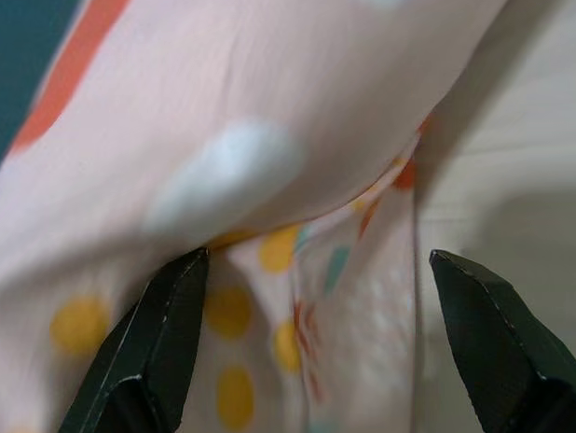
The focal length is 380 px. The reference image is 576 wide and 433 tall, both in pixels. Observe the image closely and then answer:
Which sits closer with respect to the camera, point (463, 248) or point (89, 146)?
point (89, 146)

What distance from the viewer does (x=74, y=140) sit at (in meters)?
0.082

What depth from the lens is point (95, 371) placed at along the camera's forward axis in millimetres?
68

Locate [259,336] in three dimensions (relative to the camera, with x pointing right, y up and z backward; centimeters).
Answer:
(-0.8, -3.6, -11.2)

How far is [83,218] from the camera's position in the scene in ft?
0.252

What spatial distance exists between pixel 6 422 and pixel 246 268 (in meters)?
0.064

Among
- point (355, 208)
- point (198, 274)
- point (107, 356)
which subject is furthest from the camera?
point (355, 208)

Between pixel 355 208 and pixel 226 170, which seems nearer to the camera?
pixel 226 170

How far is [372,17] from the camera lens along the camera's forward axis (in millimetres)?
71

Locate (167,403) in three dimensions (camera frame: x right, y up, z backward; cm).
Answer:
(-2.4, -3.7, -7.5)

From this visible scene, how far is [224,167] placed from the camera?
7.7cm

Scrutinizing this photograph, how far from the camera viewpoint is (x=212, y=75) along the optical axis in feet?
0.243

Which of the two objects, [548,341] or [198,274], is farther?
[198,274]

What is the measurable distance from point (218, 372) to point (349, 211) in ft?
0.213

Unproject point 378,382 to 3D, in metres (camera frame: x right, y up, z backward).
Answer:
(0.031, -0.057, -0.130)

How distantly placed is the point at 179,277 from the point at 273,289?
0.035 meters

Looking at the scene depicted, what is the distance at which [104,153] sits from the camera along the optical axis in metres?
0.080

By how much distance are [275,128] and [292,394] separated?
8.0cm

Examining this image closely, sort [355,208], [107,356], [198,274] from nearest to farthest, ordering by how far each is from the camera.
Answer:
[107,356] < [198,274] < [355,208]

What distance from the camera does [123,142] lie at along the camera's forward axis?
0.259ft

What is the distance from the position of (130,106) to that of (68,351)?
5.3 centimetres

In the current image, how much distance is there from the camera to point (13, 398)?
0.239 ft

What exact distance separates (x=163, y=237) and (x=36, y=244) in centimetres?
2.4
